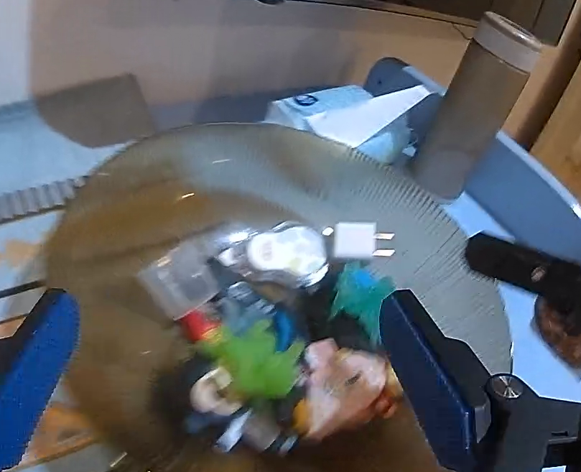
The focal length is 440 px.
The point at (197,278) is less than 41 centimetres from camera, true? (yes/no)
yes
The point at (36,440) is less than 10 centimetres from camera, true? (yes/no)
no
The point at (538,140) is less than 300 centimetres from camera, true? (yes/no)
yes
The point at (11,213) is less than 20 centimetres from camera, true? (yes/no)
no
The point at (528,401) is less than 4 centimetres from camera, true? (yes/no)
no
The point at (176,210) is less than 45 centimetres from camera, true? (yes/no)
yes
